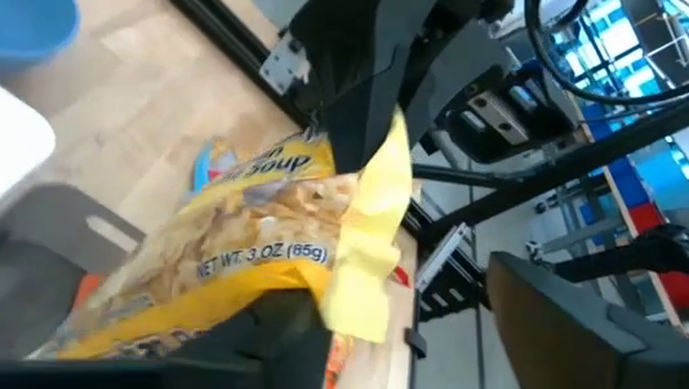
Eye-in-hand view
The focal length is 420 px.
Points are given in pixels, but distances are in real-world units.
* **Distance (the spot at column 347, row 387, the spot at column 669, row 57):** 504.4cm
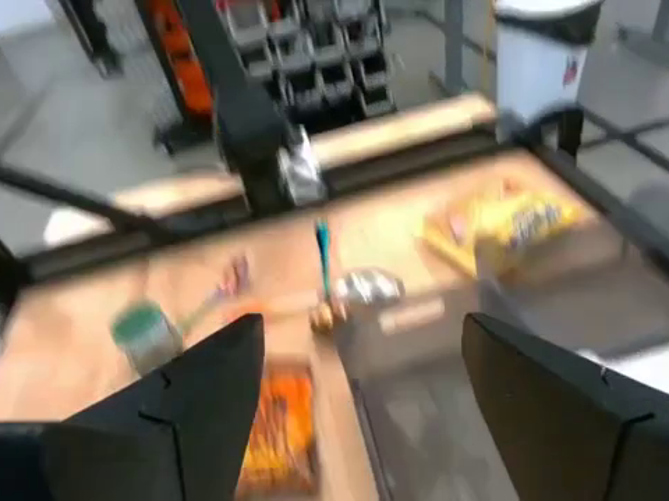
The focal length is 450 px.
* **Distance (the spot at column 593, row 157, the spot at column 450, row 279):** 187.5cm
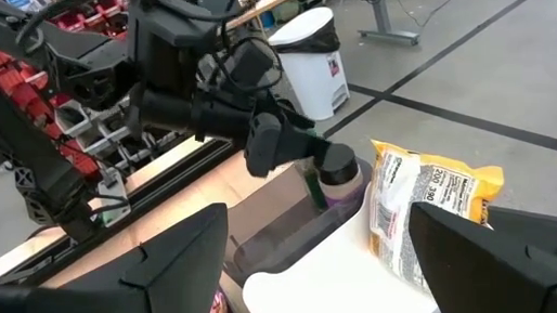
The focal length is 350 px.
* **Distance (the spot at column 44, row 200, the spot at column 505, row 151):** 174.2cm
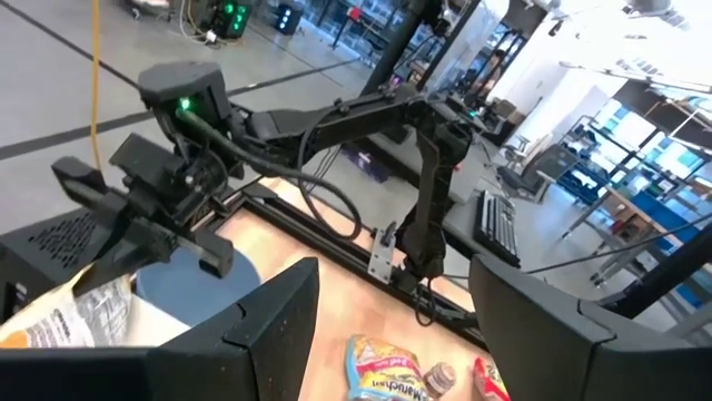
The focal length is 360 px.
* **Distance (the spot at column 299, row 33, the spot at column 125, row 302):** 571.1cm
